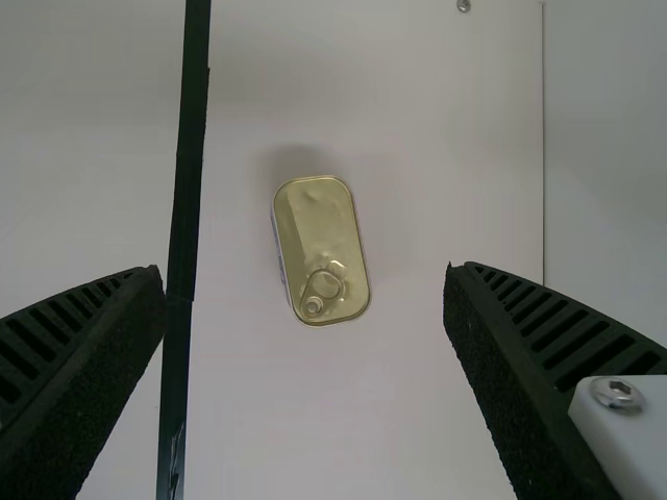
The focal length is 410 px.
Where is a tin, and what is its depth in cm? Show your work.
Location: (321, 250)
Endpoints: (306, 177), (334, 323)
Size in pixels = √((334 - 306)² + (323 - 177)²) = 149 px
True size ≈ 9.9 cm
Distance = focal length · true size / size in pixels = 410 · 9.9 / 149 = 27.2 cm
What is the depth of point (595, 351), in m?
0.07
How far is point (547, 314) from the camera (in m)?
0.09
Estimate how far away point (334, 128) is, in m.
0.33
